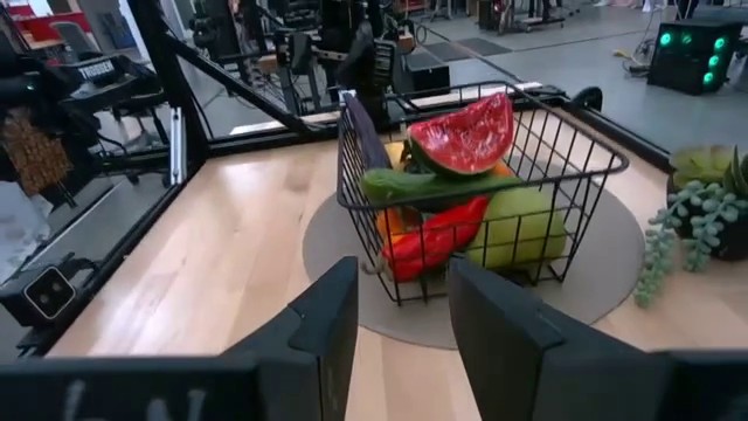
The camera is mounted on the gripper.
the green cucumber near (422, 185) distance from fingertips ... 28.8 cm
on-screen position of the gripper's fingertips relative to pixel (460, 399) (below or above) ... above
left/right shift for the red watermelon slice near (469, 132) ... 8.7 cm to the right
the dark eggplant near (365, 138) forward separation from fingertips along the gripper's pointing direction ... 39.1 cm
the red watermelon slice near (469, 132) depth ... 38.9 cm
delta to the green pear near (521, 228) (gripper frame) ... 12.0 cm to the right, 7.7 cm down, 21.2 cm forward
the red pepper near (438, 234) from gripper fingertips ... 25.2 cm
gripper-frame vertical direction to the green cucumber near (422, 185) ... down
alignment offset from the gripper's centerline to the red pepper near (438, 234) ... 5.0 cm to the right, 9.0 cm down
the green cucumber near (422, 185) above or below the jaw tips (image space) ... above
